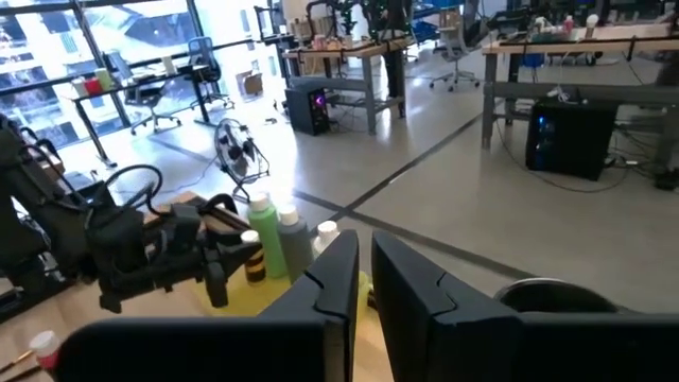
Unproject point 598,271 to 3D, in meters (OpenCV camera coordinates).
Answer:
(1.226, 0.395, 1.606)

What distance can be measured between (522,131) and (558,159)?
83.3 cm

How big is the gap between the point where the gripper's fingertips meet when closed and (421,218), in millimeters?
2151

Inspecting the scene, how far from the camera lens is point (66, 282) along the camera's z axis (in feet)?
2.29

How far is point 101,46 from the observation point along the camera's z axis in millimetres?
4082

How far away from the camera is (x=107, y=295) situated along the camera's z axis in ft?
1.44

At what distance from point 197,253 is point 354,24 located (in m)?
3.59

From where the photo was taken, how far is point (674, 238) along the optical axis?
1.71 metres

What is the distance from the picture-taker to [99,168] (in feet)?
11.76

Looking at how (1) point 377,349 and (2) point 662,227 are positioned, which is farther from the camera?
(2) point 662,227

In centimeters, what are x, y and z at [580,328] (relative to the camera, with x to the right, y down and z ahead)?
(2.5, 1.4, 3.5)

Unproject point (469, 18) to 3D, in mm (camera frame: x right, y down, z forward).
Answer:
(1639, -2094, 4273)

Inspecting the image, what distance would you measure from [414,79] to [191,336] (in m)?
5.55

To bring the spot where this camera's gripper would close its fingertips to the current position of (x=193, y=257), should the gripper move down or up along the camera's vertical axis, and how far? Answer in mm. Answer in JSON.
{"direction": "down", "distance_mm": 79}

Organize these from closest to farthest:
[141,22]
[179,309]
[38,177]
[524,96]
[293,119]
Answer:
[38,177] → [179,309] → [524,96] → [293,119] → [141,22]

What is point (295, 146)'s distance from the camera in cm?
357.0

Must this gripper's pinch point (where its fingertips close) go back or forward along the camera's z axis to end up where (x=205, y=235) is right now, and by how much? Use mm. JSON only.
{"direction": "forward", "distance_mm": 409}

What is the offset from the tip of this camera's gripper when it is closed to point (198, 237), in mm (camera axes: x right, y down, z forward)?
(-212, 54, 391)

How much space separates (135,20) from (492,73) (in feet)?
13.87

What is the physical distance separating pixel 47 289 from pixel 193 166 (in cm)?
286.0

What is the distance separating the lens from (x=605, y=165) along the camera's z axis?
2315 mm

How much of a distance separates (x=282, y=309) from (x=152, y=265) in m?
0.46

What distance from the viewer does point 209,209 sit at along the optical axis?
88.5 cm

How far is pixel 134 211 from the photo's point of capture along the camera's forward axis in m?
0.43

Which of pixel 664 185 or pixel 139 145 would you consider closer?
pixel 664 185

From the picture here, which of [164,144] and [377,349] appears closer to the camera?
[377,349]

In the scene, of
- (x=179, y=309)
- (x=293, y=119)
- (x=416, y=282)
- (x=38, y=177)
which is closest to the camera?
(x=416, y=282)
